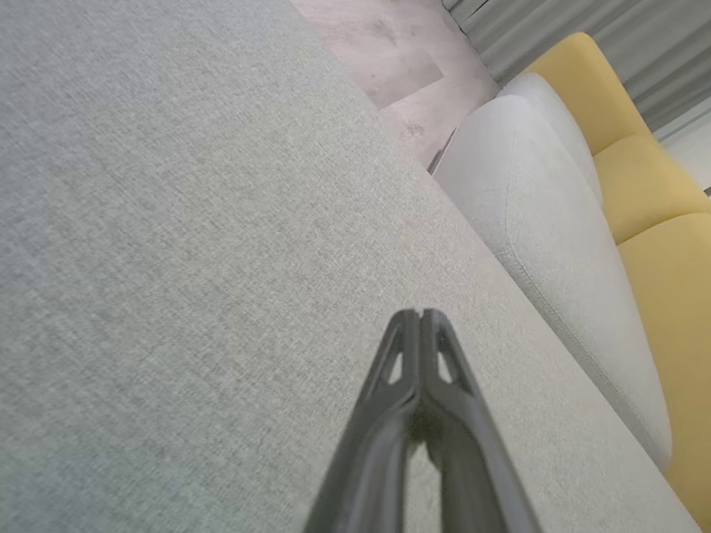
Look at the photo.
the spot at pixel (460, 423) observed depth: 7 cm
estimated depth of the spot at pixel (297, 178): 24 cm
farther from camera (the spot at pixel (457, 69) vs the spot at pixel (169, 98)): the spot at pixel (457, 69)
